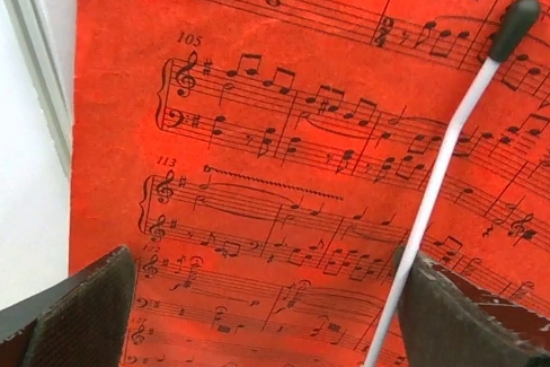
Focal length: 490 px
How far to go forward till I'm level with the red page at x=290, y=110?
~0.8 cm

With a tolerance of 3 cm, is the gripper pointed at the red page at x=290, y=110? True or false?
false

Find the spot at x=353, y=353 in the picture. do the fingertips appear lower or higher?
higher

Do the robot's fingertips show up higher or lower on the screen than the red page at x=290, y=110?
lower

